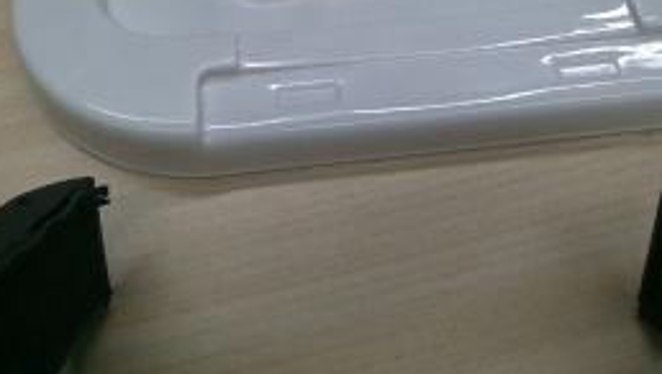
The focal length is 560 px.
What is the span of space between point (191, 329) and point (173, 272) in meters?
0.011

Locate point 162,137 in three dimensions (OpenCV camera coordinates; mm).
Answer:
(-30, -9, 99)

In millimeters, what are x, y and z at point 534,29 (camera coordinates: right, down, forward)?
(40, -31, 109)

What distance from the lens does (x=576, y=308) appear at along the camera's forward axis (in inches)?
3.82

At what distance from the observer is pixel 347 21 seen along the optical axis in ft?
0.379

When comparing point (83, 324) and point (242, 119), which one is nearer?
point (83, 324)

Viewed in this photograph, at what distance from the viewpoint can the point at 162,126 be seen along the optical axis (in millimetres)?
99

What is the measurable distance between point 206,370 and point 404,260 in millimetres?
39

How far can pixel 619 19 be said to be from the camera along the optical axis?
0.355ft

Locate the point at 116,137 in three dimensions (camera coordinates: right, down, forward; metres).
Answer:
(-0.039, -0.009, 0.101)

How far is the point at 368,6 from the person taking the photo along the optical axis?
11.7 centimetres

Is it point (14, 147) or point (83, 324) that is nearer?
point (83, 324)

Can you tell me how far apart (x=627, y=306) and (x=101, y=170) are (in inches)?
3.92

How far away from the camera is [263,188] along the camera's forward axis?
0.348ft

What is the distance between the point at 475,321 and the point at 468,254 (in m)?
0.012

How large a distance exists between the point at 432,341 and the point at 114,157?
67mm

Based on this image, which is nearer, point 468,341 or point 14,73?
point 468,341

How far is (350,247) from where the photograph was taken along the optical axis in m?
0.101

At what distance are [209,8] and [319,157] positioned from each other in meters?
0.042

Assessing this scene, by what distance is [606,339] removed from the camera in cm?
9.5

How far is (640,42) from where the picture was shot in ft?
0.350
